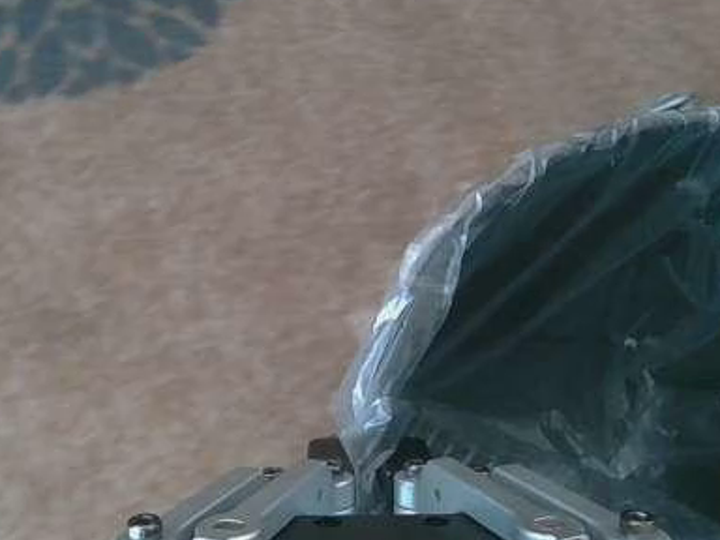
depth of the surface at (471,158) = 575 mm
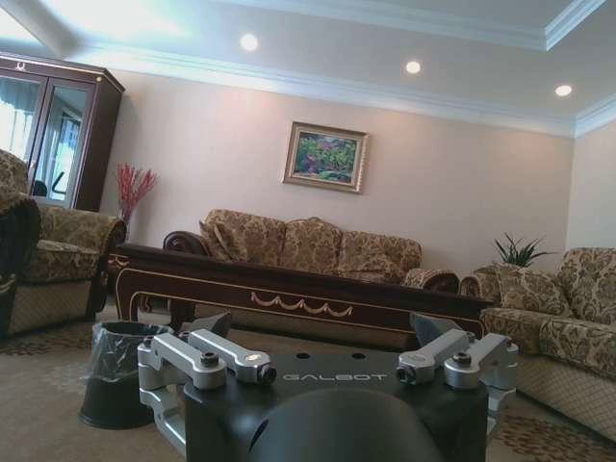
depth of the surface at (263,251) = 3380 mm
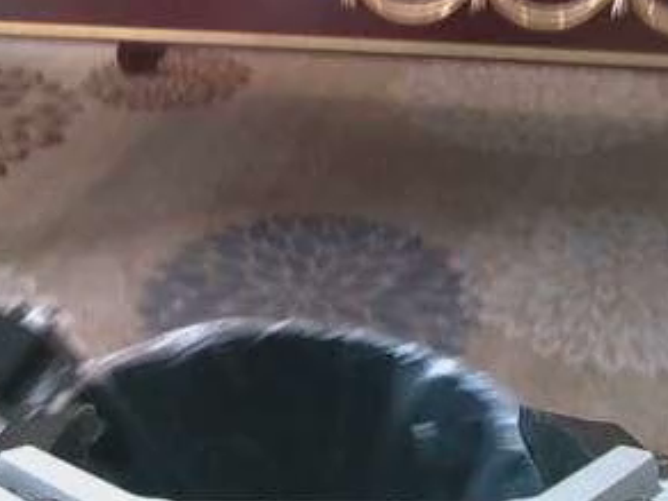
depth of the surface at (488,124) = 1398 mm
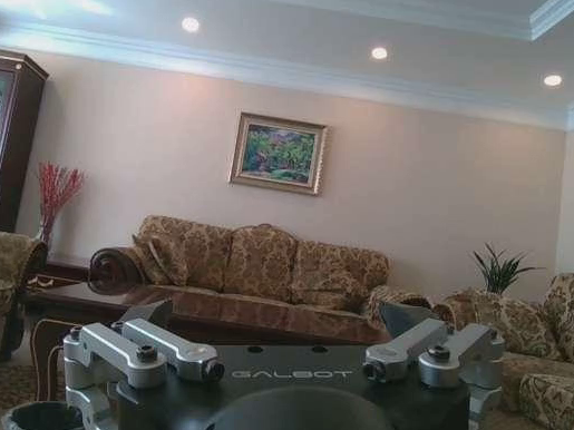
depth of the surface at (10,226) = 3474 mm
